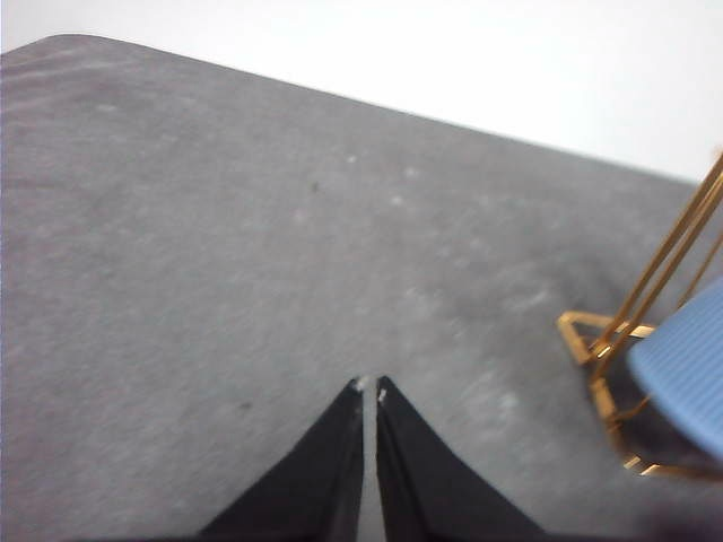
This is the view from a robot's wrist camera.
Please compare the spot at (212, 289) and the spot at (406, 447) and say which is nearer to the camera. spot at (406, 447)
Tell me if the spot at (183, 97) is farther away than the spot at (593, 268). Yes.
What is the depth value of the spot at (298, 111) (mm)? 622
Which is farther away in this picture, the spot at (199, 388) or the spot at (181, 67)? spot at (181, 67)
How far would I have to move to get from the spot at (593, 268) to the spot at (183, 97) in a straight line (mm)? 464
Please give distance of the spot at (212, 289) from the spot at (406, 447). In mm, please. 263
